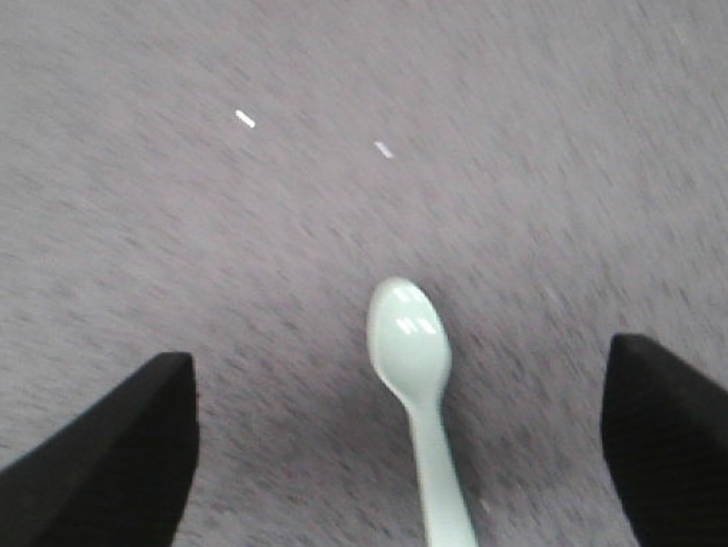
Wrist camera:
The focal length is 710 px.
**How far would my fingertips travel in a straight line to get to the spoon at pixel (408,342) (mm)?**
That's about 192 millimetres.

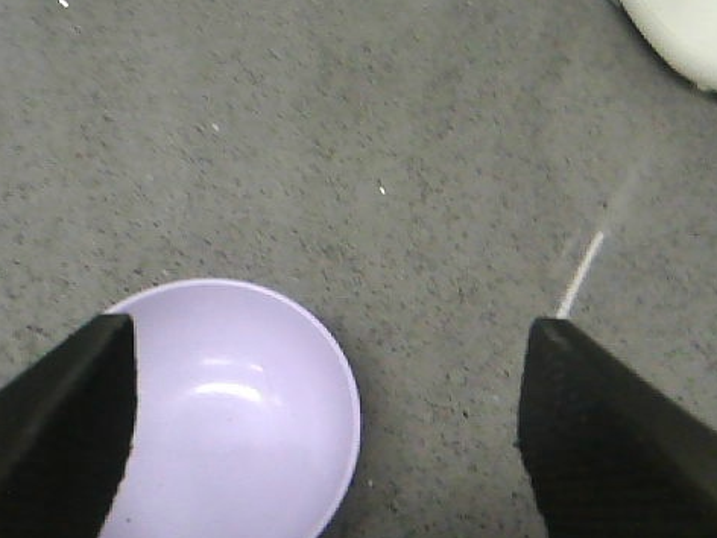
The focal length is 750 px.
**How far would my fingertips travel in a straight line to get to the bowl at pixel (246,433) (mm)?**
That's about 252 millimetres.

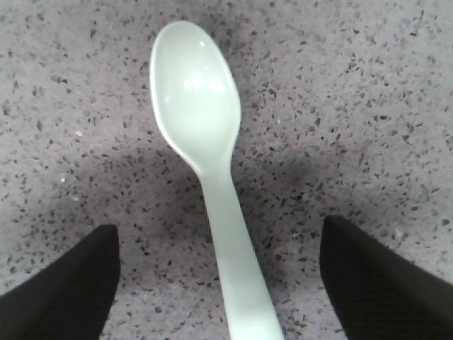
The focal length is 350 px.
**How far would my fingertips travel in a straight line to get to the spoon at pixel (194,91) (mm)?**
That's about 57 millimetres.

